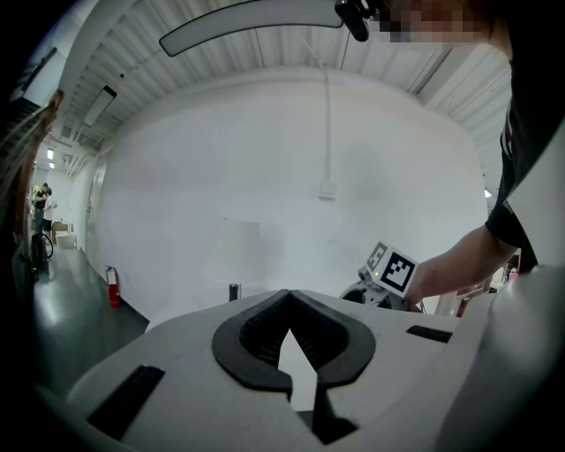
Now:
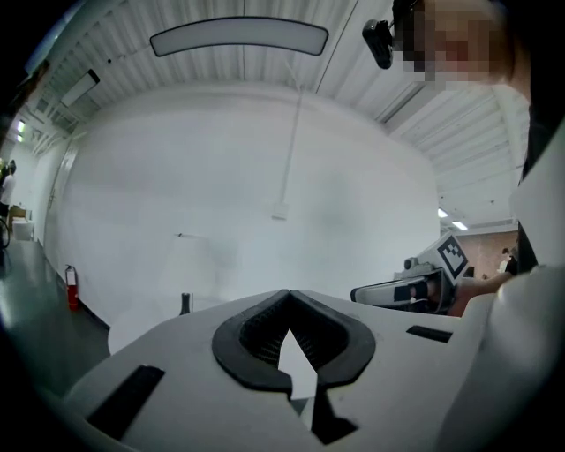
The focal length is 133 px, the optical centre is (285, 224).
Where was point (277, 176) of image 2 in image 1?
[319, 154]
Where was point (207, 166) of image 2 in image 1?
[242, 152]
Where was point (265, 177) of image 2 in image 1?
[306, 157]
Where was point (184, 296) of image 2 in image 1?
[231, 287]
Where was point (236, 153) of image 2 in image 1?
[271, 135]
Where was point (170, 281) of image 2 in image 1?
[217, 270]
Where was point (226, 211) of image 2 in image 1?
[268, 195]
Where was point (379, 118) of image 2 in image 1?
[410, 89]
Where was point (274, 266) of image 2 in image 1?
[324, 251]
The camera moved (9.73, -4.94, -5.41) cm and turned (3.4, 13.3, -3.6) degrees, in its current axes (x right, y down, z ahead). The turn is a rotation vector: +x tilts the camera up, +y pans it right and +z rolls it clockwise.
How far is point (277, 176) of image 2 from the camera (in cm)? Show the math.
Match in image 1: (319, 154)
Lens distortion: too large to triangulate
Estimated depth: about 81.7 cm
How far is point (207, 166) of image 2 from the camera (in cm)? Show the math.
Match in image 1: (242, 152)
Lens distortion: too large to triangulate
Estimated depth: about 75.0 cm
